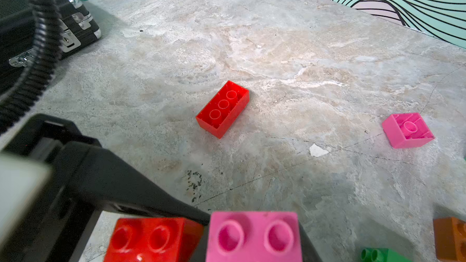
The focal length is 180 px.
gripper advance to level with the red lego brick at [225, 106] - 13 cm
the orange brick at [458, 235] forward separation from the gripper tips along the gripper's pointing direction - 3 cm
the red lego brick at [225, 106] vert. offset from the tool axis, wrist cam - 1 cm up
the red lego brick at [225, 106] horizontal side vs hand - left
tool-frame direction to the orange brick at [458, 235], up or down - down
